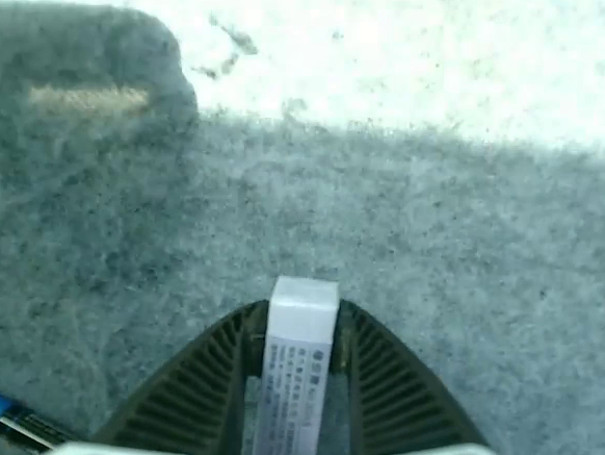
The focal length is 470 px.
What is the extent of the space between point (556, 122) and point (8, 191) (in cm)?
16.8

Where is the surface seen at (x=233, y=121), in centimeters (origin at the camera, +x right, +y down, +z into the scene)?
(-2.1, -3.2, 14.2)

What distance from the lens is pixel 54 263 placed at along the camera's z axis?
0.512 feet

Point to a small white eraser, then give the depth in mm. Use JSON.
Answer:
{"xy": [293, 376], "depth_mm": 117}

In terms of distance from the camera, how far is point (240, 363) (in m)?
0.105

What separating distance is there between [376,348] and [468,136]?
6.7 cm

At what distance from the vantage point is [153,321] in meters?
0.155

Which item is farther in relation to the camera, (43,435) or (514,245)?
(43,435)

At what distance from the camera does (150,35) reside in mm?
141

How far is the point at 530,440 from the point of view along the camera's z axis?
14.4 cm

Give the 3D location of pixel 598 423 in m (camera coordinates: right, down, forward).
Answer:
(0.091, 0.060, 0.140)

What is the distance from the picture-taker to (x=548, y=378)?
140 millimetres

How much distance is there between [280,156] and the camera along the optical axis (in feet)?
0.464

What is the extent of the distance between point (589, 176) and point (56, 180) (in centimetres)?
16.0

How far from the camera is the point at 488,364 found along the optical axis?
0.466ft

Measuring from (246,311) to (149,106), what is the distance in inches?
2.76
